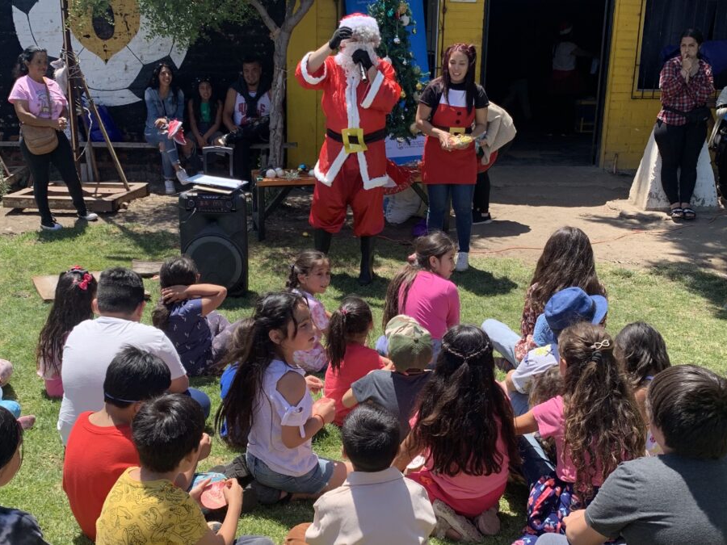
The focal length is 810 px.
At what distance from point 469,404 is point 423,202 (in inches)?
203

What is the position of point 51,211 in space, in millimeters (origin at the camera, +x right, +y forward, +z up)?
(-3205, 8219, 630)

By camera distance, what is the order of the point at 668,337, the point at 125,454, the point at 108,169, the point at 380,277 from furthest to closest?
1. the point at 108,169
2. the point at 380,277
3. the point at 668,337
4. the point at 125,454

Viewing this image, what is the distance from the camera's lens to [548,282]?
4.50 m

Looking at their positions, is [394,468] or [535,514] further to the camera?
[535,514]

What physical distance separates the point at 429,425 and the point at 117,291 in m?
1.54

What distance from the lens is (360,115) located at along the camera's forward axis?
626 cm

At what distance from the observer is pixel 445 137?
6436mm

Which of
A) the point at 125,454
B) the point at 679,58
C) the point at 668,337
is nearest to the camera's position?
the point at 125,454

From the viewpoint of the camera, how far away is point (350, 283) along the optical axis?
647 cm

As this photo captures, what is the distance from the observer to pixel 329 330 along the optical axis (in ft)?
13.1

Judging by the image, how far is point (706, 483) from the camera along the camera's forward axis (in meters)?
2.31

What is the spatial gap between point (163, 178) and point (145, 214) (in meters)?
1.66

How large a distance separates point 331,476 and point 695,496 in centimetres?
163

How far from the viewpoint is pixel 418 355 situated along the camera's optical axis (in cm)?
342

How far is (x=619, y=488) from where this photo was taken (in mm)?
2365

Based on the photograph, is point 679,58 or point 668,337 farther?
point 679,58

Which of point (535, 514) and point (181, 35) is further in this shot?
point (181, 35)

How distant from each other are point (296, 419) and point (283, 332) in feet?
1.15

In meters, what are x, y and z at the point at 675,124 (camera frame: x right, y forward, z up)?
(3.22, 8.41, 1.52)

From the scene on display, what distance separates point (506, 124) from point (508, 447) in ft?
15.3

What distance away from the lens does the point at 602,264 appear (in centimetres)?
714

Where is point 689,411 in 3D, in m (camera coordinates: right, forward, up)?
(0.92, 2.31, -0.39)
